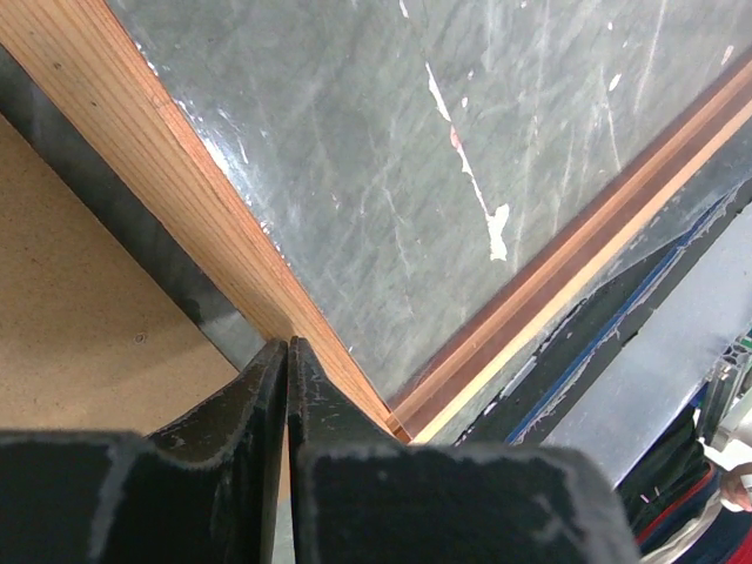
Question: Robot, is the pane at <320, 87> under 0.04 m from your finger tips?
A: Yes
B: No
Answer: B

